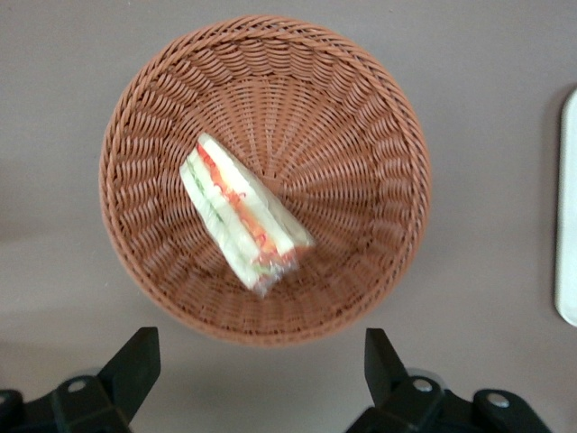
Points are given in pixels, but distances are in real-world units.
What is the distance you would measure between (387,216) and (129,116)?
0.250 m

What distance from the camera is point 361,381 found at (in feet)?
1.357

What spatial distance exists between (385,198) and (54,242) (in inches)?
13.79

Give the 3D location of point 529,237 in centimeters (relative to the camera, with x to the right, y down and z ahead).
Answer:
(25.6, 1.8, 37.2)

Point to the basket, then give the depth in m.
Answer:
(361, 118), 0.325 m

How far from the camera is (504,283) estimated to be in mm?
385

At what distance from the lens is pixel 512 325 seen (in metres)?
0.397

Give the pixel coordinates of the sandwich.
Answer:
(244, 212)

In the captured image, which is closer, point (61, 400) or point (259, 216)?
point (61, 400)

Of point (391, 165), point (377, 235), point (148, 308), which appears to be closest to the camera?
point (391, 165)

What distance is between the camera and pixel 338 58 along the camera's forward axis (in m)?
0.284

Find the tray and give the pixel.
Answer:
[568, 207]

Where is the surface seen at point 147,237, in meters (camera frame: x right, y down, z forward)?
(-0.140, 0.016, 0.341)

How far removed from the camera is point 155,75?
0.285 metres

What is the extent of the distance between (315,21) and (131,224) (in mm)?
257

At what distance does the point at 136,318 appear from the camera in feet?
1.295

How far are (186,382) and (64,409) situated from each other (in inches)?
13.99

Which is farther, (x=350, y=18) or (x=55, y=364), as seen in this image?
(x=55, y=364)

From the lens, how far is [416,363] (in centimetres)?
40.8

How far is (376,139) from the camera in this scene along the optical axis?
327mm
